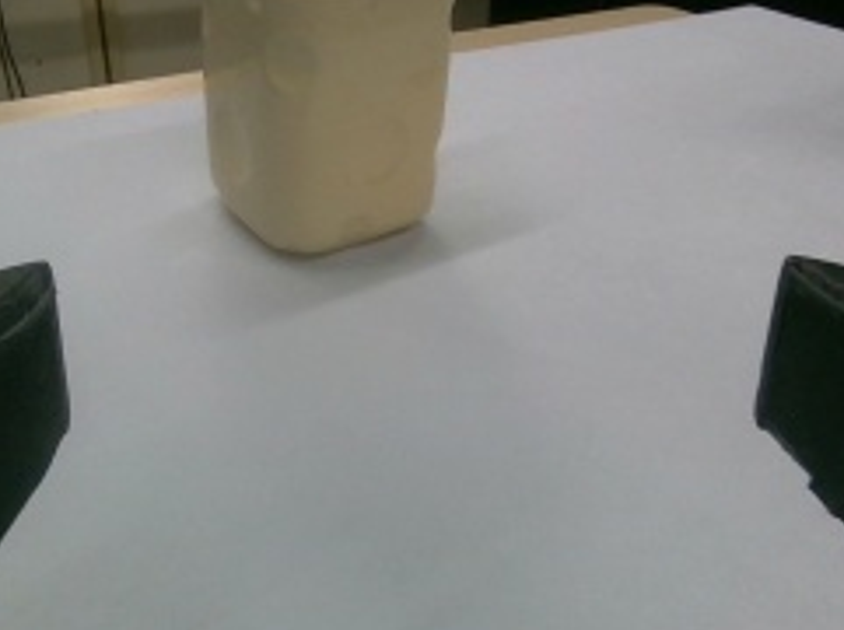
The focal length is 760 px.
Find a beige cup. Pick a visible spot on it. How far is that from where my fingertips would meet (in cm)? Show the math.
Where the fingertips would meet: at (402, 292), depth ≈ 11.4 cm
Beige cup: at (323, 47), depth ≈ 25.9 cm
Ahead = object depth - fingertip depth = 25.9 - 11.4 = 14.5 cm
Right of the fingertips ≈ -1.4 cm
Down from the fingertips ≈ -7.4 cm
Total distance = sqrt(ahead^2 + right^2 + down^2) = sqrt(14.5^2 + (-1.4)^2 + (-7.4)^2) = 16.3 cm
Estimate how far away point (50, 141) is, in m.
0.401
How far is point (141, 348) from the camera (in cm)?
26.2
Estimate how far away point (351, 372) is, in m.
0.253
